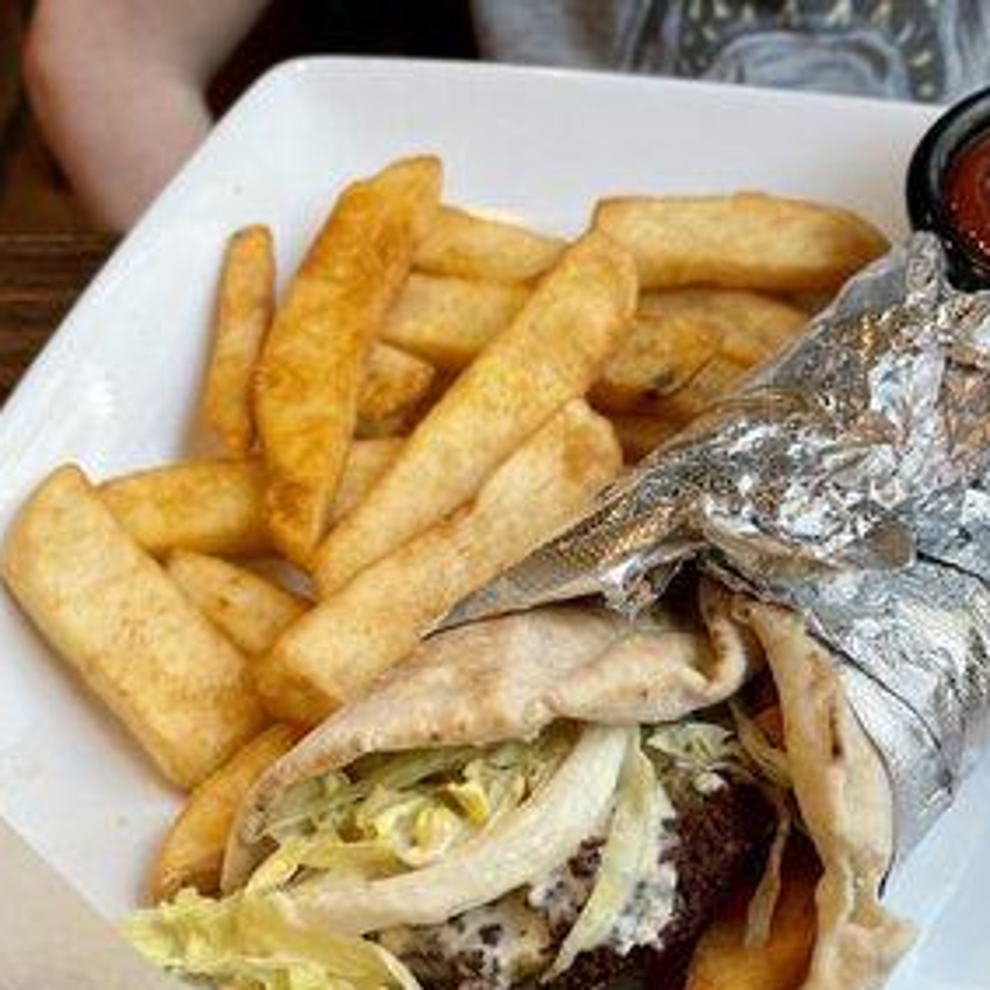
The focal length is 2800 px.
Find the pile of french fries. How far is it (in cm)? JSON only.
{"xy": [390, 453], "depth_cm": 57.5}
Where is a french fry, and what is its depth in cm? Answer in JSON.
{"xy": [334, 344], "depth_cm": 57.2}
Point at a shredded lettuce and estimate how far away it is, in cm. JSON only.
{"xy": [344, 865], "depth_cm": 49.2}
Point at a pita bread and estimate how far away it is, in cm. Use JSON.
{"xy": [638, 690], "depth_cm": 47.9}
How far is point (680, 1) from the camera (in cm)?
69.3
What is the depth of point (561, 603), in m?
0.499
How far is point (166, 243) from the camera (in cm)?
62.0
